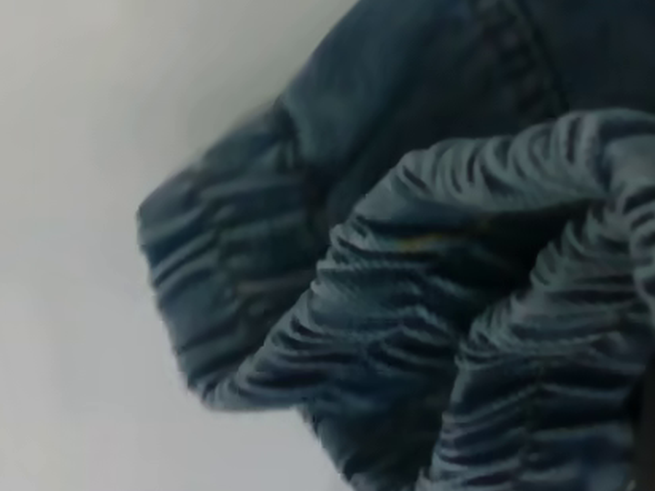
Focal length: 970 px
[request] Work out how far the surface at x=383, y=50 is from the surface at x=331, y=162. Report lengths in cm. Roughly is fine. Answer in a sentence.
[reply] The distance of the surface at x=383, y=50 from the surface at x=331, y=162 is about 3 cm.
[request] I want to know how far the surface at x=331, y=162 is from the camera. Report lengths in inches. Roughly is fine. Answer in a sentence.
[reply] The surface at x=331, y=162 has a depth from the camera of 9 in.
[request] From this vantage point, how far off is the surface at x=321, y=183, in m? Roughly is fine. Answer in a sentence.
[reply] The camera sees the surface at x=321, y=183 at a depth of 0.23 m.
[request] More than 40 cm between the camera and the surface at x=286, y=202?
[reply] no
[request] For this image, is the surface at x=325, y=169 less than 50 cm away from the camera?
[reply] yes
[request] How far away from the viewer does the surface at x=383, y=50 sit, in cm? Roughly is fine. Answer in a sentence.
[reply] Along the camera's viewing axis, the surface at x=383, y=50 is 22 cm out.
